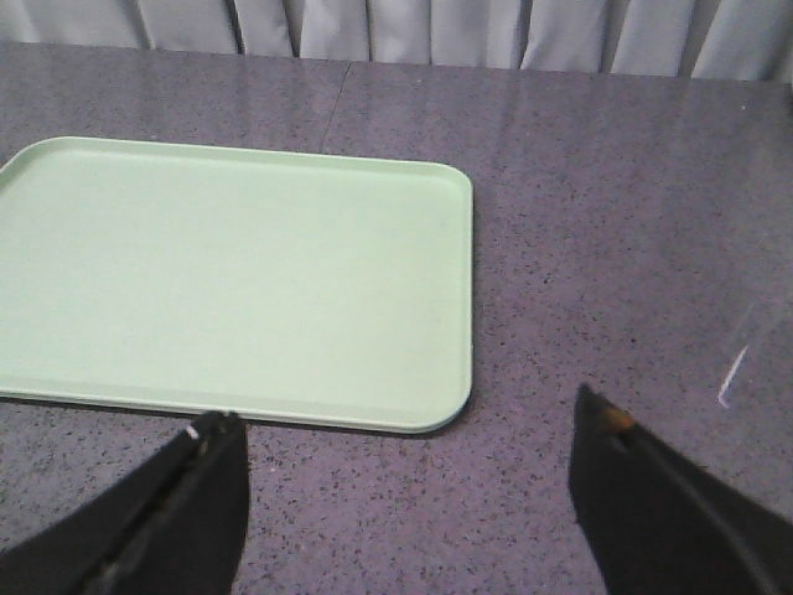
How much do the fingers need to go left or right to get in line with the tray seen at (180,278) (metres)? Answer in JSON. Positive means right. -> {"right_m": -0.148}
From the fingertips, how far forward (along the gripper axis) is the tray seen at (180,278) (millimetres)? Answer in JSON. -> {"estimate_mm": 288}
